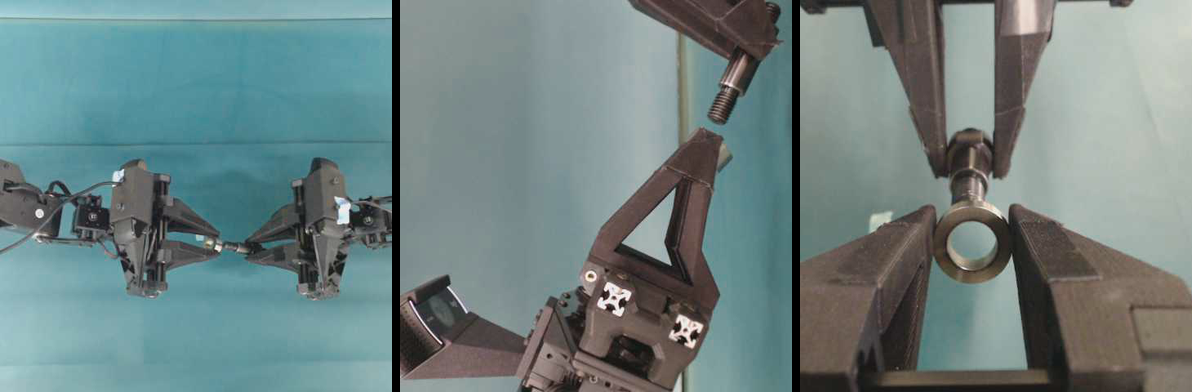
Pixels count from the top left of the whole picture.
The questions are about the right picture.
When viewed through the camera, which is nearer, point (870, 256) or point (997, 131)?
point (870, 256)

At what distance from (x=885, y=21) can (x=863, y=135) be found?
124mm

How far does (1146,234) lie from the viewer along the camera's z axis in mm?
266

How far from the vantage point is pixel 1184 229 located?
27.3 cm

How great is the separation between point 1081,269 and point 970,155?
83mm

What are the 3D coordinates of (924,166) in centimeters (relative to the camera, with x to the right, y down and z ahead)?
(-3.7, -1.5, 26.8)

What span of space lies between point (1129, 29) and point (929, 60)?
0.255m

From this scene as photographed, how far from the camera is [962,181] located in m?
0.158

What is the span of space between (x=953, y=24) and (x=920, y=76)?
193 millimetres

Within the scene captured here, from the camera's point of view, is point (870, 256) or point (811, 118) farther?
point (811, 118)

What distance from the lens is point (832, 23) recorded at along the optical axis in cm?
32.0

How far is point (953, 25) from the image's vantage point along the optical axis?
0.338 metres

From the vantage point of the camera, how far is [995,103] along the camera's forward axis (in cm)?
16.8

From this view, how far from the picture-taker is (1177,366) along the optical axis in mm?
67

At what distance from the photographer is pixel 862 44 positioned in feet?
1.028

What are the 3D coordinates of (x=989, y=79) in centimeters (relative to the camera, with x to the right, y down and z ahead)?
(-0.4, -7.1, 31.7)

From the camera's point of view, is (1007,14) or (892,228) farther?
(1007,14)
